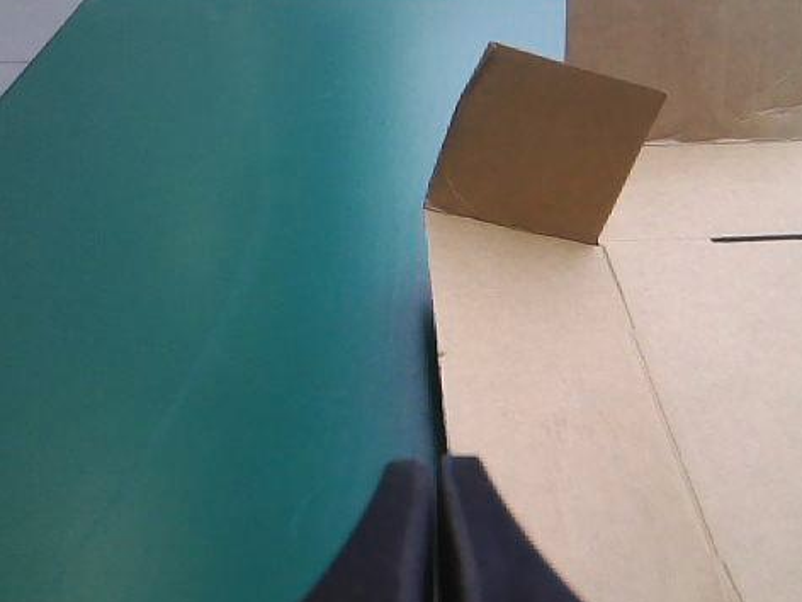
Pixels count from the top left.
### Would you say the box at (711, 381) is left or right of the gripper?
right

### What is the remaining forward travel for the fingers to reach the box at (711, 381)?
approximately 22.7 centimeters

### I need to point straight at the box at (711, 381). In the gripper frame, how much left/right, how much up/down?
right by 12.4 centimeters; down by 9.1 centimeters

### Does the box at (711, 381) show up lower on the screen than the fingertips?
no

